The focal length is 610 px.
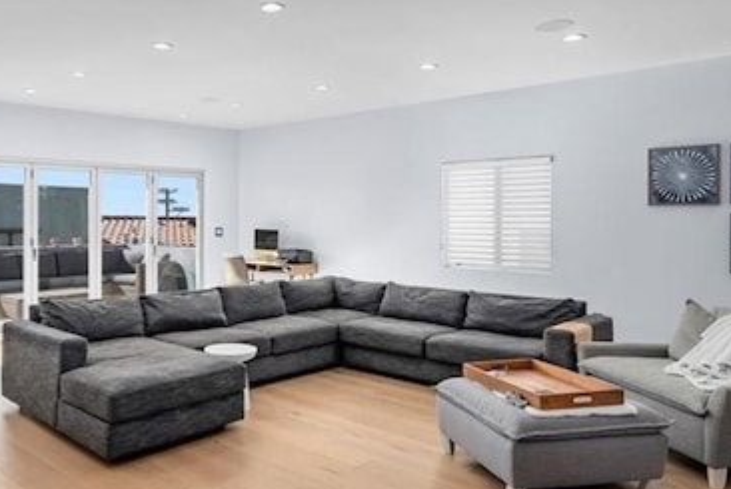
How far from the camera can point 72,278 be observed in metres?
7.28

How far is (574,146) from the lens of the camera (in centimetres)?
613

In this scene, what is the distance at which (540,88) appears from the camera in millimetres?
6295

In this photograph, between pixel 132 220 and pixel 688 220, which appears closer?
pixel 688 220

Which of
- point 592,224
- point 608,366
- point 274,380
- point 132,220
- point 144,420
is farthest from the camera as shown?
point 132,220

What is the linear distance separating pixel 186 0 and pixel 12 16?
3.95ft

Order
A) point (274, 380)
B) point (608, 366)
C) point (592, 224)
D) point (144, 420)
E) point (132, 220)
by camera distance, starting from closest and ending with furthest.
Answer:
point (144, 420)
point (608, 366)
point (274, 380)
point (592, 224)
point (132, 220)

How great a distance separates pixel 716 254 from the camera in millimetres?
5488

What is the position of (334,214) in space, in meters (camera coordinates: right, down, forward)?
(-0.44, -0.39, 7.87)

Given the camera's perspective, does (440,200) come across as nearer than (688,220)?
No

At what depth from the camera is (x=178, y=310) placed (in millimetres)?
4929

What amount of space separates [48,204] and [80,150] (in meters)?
0.77

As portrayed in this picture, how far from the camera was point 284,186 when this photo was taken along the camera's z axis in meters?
8.39

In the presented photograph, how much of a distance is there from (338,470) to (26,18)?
11.1 ft

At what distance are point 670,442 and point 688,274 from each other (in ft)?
7.59

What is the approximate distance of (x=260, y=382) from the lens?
16.1 ft

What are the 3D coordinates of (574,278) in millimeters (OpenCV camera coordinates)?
(1895, 310, 6185)

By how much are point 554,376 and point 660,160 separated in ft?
9.22

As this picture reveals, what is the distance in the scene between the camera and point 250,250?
8.73 meters

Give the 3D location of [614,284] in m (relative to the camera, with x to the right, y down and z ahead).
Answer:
(2.16, 0.35, 5.97)

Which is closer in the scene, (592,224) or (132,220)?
(592,224)

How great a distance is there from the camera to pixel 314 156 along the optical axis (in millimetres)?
8049

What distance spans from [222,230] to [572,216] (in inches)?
190
